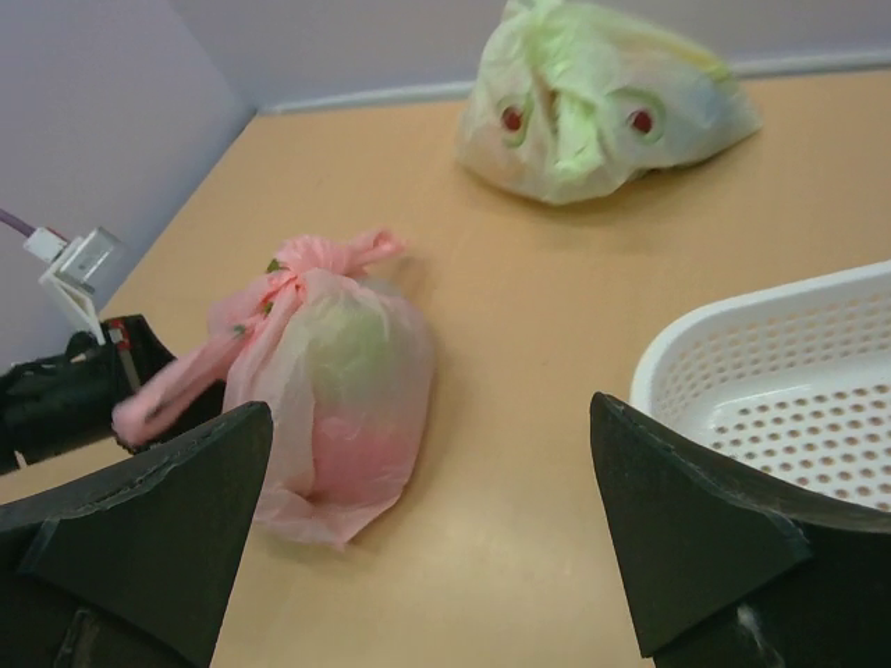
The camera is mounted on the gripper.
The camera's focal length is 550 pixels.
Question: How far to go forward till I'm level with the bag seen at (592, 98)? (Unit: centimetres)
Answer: Around 35.7 cm forward.

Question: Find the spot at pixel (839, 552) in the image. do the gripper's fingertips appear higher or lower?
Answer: In the image, the gripper's fingertips appear higher than the spot at pixel (839, 552).

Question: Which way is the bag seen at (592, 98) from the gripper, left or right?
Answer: Right, no doubt.

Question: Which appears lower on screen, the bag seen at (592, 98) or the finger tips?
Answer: The finger tips are lower in the image.

